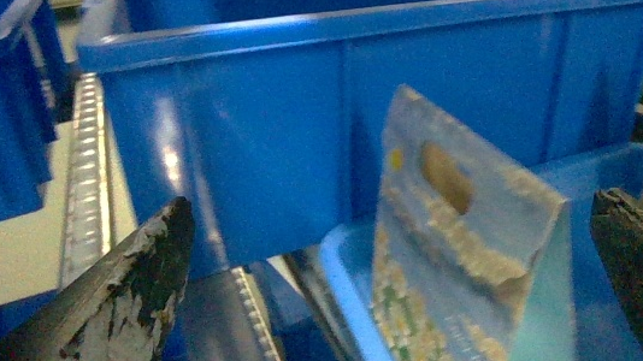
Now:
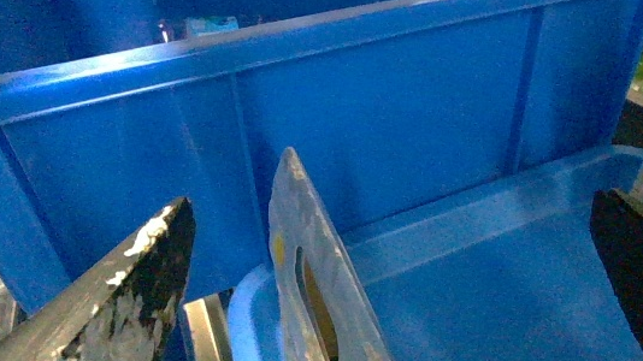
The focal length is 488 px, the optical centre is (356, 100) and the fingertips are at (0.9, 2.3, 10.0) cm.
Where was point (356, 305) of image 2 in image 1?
[488, 152]
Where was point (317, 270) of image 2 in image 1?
[445, 144]
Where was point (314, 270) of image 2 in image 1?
[442, 145]
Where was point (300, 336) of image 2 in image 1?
[422, 211]
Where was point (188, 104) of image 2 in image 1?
[312, 61]
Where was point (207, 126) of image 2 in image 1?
[322, 83]
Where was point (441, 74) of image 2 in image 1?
[494, 61]
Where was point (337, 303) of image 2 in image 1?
[470, 156]
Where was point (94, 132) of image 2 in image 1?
[245, 75]
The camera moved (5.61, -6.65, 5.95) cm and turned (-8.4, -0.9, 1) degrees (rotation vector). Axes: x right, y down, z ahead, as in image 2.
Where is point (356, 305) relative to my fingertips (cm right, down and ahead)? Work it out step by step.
Match in image 1: (488, 152)
Lens distortion: small
Corrected for the turn = (488, 152) rotated by (8.4, 0.9, -1) degrees = (496, 78)
Parallax in y = 78 - 305 = -227 px
Pixels from centre = 78 - 100 = -22 px
Depth = (focal length * move down - pixels from centre * move ahead) / parallax = (488 * (-6.65) - (-22) * 5.95) / (-227) = (-3245.2 - (-130.9)) / (-227) = -3114.3 / (-227) = 13.7 cm
Right of the camera = (x - centre x) * depth / focal length = (356 - 356) * 13.7 / 488 = 0.0 cm
Down from the camera = (y - centre y) * depth / focal length = (305 - 100) * 13.7 / 488 = 5.8 cm
Offset = (right, down, depth) - fingertips = (0.0, 5.8, 13.7) - (0.9, 2.3, 10.0) = (-0.9, 3.5, 3.7) cm
Would the fingertips close on that exact spot? no
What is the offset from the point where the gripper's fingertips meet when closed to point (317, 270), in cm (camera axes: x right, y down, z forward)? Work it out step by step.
Match in image 1: (445, 144)
Lens distortion: small
Corrected for the turn = (445, 144) rotated by (8.4, 0.9, -1) degrees = (453, 71)
Parallax in y = 71 - 270 = -199 px
Pixels from centre = 71 - 100 = -29 px
Depth = (focal length * move down - pixels from centre * move ahead) / parallax = (488 * (-6.65) - (-29) * 5.95) / (-199) = (-3245.2 - (-172.55)) / (-199) = -3072.65 / (-199) = 15.4 cm
Right of the camera = (x - centre x) * depth / focal length = (317 - 356) * 15.4 / 488 = -1.2 cm
Down from the camera = (y - centre y) * depth / focal length = (270 - 100) * 15.4 / 488 = 5.4 cm
Offset = (right, down, depth) - fingertips = (-1.2, 5.4, 15.4) - (0.9, 2.3, 10.0) = (-2.1, 3.1, 5.4) cm
Would the fingertips close on that exact spot? no
